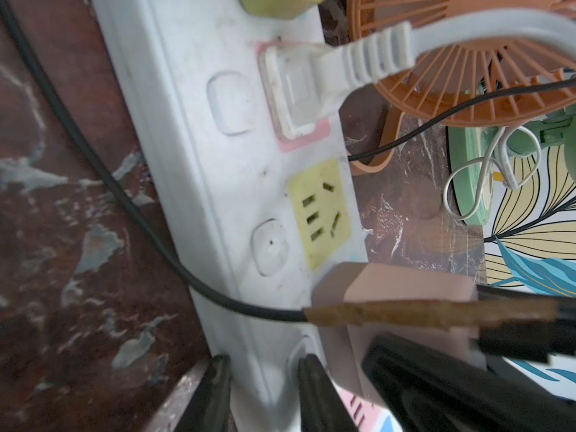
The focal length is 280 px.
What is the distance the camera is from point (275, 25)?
92 millimetres

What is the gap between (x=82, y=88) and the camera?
7.5 cm

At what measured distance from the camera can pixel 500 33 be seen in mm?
71

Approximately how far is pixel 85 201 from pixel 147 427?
7.0 centimetres

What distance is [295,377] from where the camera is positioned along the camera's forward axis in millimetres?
99

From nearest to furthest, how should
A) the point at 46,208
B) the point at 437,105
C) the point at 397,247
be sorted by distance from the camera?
1. the point at 46,208
2. the point at 437,105
3. the point at 397,247

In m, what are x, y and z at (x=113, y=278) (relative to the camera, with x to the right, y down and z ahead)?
(-0.053, 0.018, 0.081)

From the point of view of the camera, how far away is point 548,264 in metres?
0.574

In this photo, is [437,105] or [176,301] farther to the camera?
[437,105]

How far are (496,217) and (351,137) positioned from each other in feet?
1.830

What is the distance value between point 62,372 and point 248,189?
6.9 centimetres

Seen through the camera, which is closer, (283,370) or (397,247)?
(283,370)

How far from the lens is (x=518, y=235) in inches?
23.27

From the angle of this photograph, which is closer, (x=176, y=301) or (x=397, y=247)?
(x=176, y=301)

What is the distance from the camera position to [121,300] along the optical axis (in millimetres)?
82

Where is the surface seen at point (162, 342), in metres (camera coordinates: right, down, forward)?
(-0.042, 0.040, 0.092)

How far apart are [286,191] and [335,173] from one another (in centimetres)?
3.1

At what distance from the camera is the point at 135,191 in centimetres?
8.6

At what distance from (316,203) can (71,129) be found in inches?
3.22

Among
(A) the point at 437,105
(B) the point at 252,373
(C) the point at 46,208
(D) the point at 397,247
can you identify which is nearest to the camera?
(C) the point at 46,208

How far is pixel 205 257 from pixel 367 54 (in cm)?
6.9

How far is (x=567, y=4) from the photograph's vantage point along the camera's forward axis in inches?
5.26

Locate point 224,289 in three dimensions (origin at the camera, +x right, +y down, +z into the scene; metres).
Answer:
(-0.019, 0.020, 0.083)
